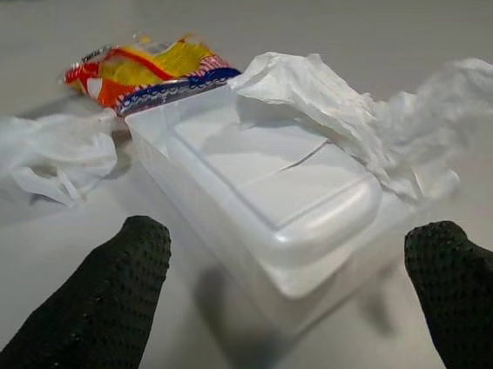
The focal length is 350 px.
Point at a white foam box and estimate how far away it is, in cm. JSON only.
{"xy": [293, 215], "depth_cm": 13.7}
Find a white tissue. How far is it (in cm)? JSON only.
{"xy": [57, 156], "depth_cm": 17.8}
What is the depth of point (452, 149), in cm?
13.4
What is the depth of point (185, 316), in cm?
13.6
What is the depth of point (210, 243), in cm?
15.8
